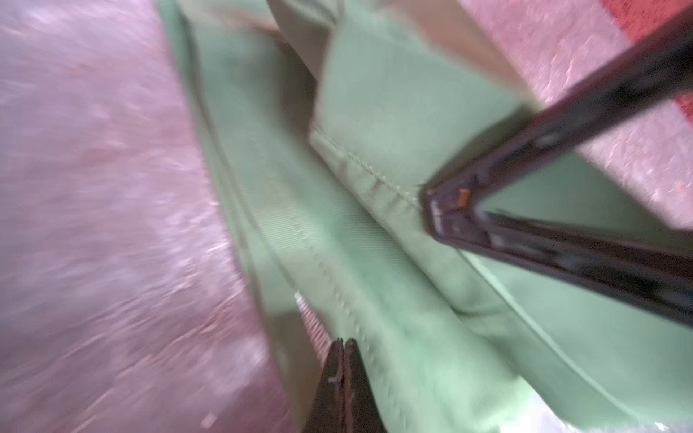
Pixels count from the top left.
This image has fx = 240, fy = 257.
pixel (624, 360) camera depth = 70 millimeters.
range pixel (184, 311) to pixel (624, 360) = 150 millimeters.
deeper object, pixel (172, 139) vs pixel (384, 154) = Pixel (172, 139).
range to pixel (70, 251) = 94 millimeters.
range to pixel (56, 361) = 85 millimeters.
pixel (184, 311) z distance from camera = 100 millimeters.
